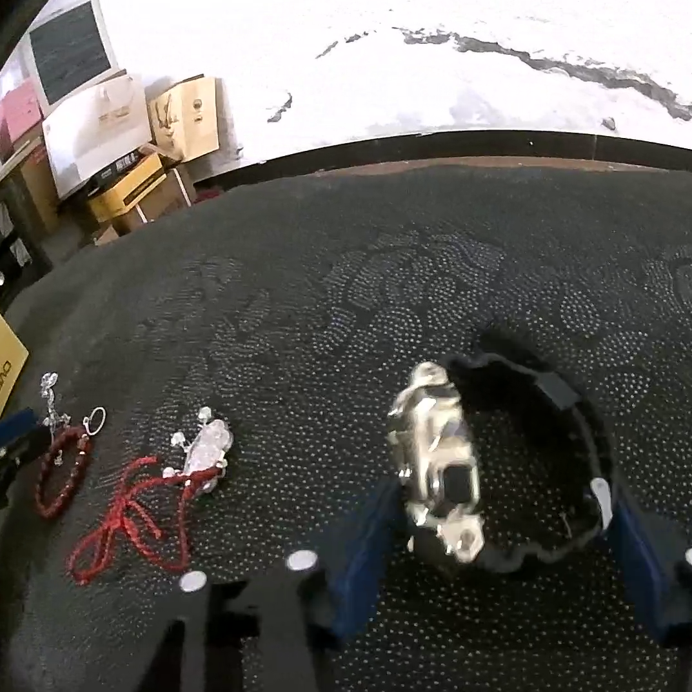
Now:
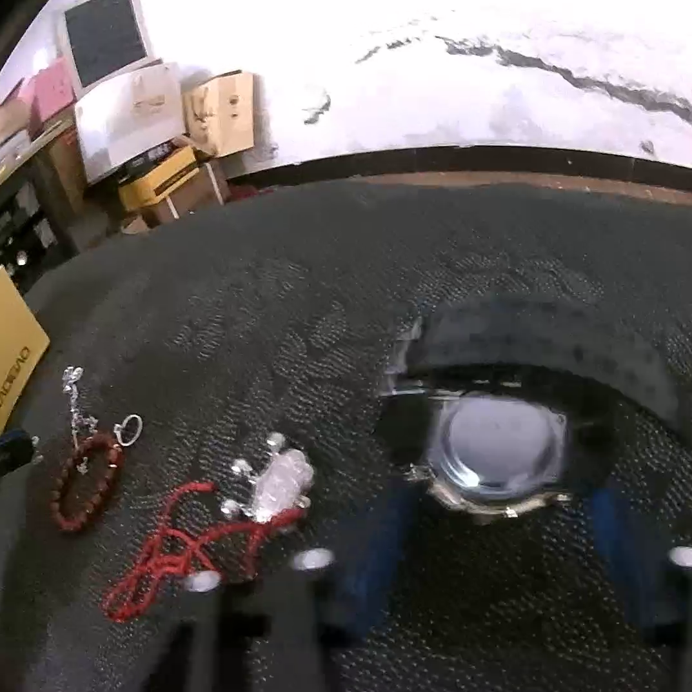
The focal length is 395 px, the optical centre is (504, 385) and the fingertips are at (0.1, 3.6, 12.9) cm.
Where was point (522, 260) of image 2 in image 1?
[429, 236]
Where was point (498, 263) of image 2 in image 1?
[407, 241]
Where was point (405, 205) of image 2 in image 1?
[334, 194]
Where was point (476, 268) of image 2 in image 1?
[386, 247]
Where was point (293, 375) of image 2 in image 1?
[223, 357]
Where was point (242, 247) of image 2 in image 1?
[191, 247]
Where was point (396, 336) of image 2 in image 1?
[309, 316]
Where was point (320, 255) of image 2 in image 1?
[256, 248]
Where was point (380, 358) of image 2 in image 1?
[294, 335]
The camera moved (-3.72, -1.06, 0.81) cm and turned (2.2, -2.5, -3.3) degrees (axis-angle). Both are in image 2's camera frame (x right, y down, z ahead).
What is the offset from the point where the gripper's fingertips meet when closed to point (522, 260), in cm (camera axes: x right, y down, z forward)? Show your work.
In image 1: (429, 236)
Lens distortion: too large to triangulate
Depth by eye: about 20.1 cm
Right of the camera: about 1.0 cm
Down from the camera: about -6.6 cm
Offset = (right, down, depth) - fingertips = (1.0, -6.6, 20.1) - (0.1, 3.6, 12.9) = (0.9, -10.2, 7.2) cm
Between the fingers? no
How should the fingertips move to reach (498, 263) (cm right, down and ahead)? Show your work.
In image 1: (407, 241)
Lens distortion: too large to triangulate
Depth by eye: about 20.0 cm
Right of the camera: about -0.3 cm
Down from the camera: about -6.4 cm
Offset = (right, down, depth) - fingertips = (-0.3, -6.4, 20.0) - (0.1, 3.6, 12.9) = (-0.4, -10.0, 7.1) cm
Between the fingers? no
